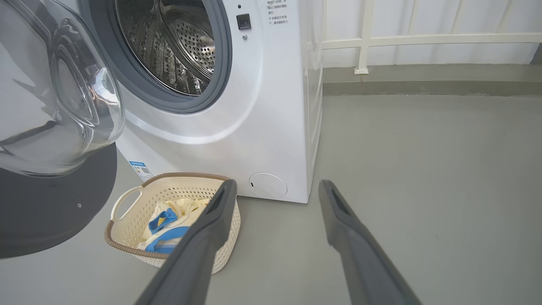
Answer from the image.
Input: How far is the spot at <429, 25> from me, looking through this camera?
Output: ~92.0 centimetres
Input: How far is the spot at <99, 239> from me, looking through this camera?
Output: ~58.8 centimetres
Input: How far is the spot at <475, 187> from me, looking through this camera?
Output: ~54.1 centimetres
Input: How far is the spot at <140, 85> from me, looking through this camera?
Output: ~47.8 centimetres
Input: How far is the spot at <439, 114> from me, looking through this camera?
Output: ~84.4 centimetres
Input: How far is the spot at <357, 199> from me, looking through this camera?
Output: ~56.9 centimetres
